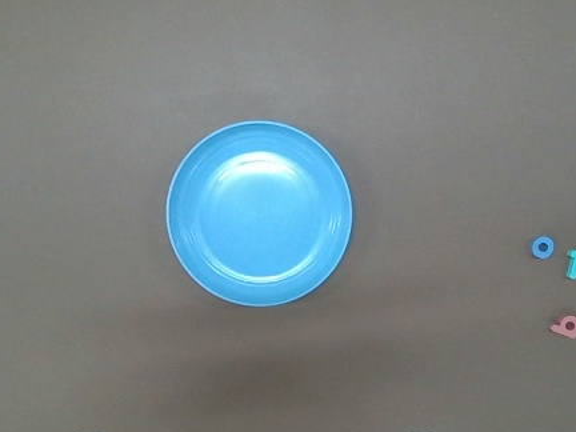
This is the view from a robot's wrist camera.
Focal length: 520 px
> In this picture, how far from the camera is the blue plate seen at 260,211? (Unit: centimeters) Format: JSON
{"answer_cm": 57}
> What's the z-distance of the spot at 355,384 from the camera? (Unit: centimeters) Format: JSON
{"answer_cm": 59}
> does the spot at 288,58 exceed 27 cm in distance from the camera
Format: JSON
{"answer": true}
> What's the camera depth reading for the spot at 470,343? (Unit: centimeters) Format: JSON
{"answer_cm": 59}
> how far away is the spot at 355,384 from the blue plate seen at 260,211
(Unit: centimeters) Format: JSON
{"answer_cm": 23}
